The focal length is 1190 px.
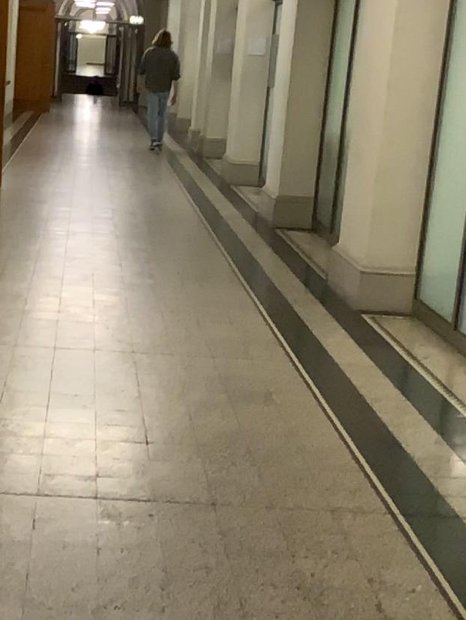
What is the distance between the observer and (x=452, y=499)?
4310 millimetres

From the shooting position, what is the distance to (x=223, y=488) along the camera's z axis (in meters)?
4.18

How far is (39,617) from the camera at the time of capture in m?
3.14

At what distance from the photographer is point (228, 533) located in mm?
3815

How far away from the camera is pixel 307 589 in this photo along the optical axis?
3480 millimetres
